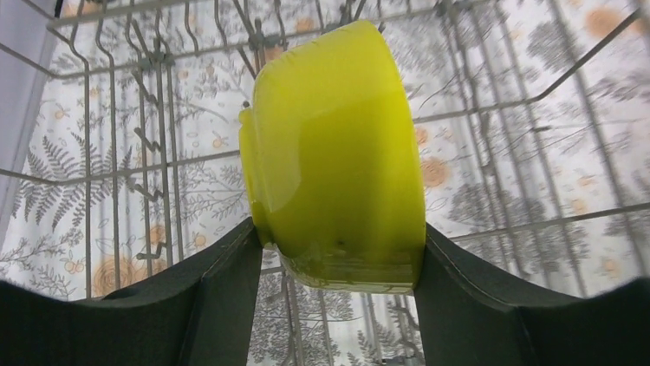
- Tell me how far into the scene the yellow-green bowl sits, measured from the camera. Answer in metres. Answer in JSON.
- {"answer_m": 0.109}
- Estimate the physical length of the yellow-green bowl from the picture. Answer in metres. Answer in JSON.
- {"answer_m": 0.086}
